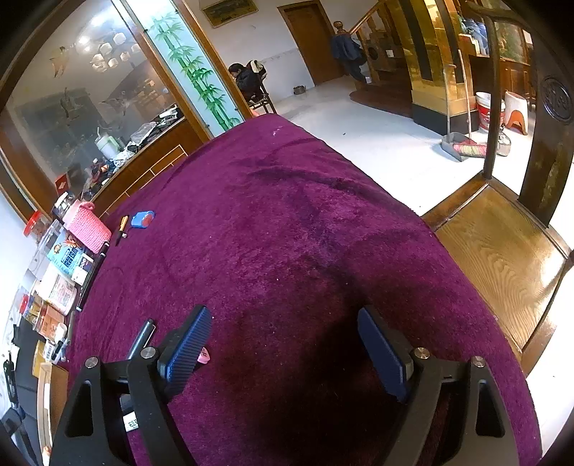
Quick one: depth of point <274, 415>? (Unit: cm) Approx. 10.0 centimeters
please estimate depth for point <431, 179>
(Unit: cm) Approx. 111.6 centimeters
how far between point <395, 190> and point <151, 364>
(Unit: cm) Approx. 138.6 centimeters
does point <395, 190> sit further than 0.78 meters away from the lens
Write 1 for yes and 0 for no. 1
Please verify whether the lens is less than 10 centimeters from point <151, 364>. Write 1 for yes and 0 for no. 1
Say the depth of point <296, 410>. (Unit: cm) Approx. 9.8 centimeters
